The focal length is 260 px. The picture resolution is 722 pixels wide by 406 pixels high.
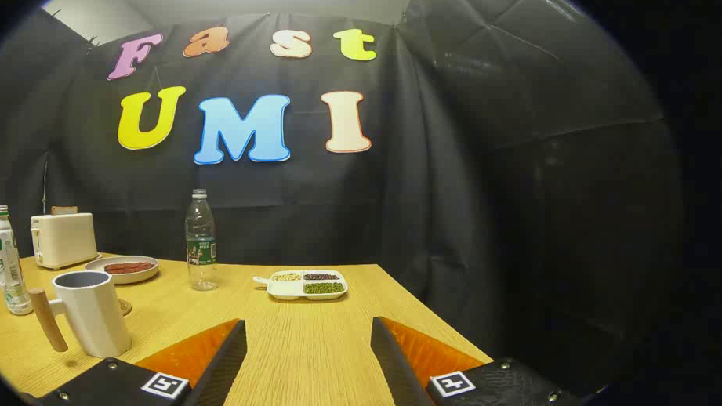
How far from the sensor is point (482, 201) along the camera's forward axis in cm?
75.5

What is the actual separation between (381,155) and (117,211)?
102.9 cm

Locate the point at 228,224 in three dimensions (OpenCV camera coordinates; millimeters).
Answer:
(-438, 78, 772)

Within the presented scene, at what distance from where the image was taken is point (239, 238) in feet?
2.56

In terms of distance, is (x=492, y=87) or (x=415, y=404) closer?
(x=415, y=404)

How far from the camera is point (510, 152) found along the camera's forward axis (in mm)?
657

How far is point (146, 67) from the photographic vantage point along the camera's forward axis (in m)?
0.69

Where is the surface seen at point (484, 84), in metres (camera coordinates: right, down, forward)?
(0.427, -0.447, 0.690)

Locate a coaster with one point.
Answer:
(124, 309)

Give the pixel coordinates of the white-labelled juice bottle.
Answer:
(8, 261)

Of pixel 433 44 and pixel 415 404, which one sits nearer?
pixel 415 404

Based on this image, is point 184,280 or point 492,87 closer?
point 184,280

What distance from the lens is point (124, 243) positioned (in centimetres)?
63.4

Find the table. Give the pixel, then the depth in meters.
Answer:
(306,368), 0.213 meters

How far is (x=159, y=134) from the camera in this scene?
28.19 inches

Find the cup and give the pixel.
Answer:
[92, 312]

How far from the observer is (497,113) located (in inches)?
26.46

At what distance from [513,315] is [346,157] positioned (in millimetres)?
815

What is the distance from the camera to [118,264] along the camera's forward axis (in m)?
0.43

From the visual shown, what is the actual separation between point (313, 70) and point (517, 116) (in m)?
0.77

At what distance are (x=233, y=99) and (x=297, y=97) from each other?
9.63 inches
